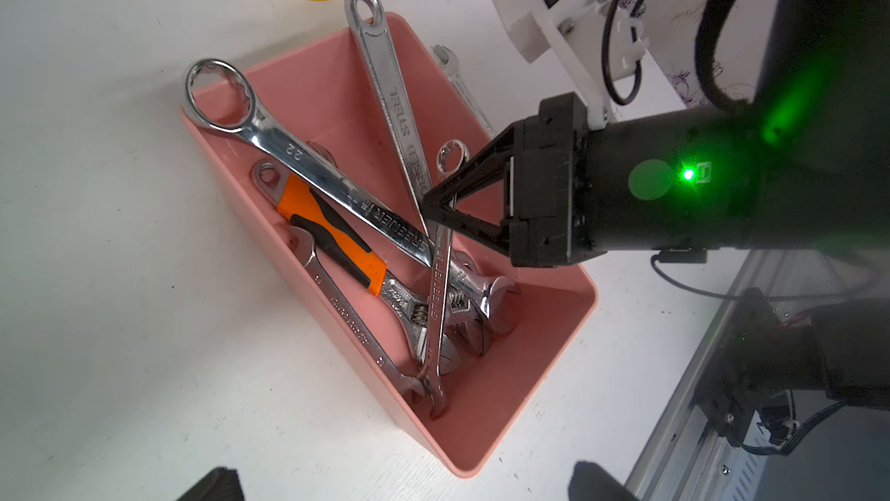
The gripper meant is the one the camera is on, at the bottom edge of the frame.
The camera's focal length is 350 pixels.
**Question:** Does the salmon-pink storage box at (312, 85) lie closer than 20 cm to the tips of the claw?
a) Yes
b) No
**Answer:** b

